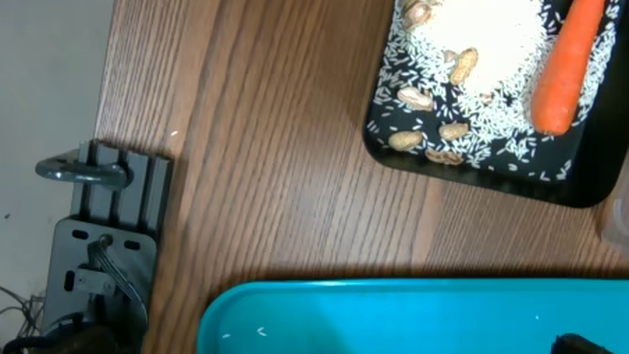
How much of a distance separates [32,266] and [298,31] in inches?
44.55

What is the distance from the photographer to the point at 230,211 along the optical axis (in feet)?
1.130

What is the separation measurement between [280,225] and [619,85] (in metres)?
0.272

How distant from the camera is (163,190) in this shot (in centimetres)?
32.3

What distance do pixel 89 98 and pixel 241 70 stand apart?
35.66 inches

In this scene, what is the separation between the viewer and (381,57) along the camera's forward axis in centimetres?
32.9

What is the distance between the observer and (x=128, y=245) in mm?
319

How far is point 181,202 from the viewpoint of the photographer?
1.122ft

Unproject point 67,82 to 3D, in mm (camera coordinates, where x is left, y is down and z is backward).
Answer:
(575, -218, -1085)

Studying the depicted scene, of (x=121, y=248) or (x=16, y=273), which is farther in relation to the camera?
(x=16, y=273)

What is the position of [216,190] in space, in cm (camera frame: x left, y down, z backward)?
(7.3, 1.0, -34.2)

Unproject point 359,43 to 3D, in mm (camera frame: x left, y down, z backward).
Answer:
(-33, -96, -328)

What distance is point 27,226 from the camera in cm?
113.9

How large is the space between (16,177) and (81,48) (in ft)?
1.158

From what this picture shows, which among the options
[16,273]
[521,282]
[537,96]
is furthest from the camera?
[16,273]

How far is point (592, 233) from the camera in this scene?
14.10 inches

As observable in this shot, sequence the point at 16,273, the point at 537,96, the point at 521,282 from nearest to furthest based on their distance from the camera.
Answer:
1. the point at 537,96
2. the point at 521,282
3. the point at 16,273

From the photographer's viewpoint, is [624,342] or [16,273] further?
[16,273]

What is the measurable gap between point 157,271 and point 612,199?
36.4 cm

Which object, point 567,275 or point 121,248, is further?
point 567,275

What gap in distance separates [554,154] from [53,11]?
111.4 cm

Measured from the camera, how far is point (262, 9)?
12.70 inches

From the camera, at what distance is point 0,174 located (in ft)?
3.661
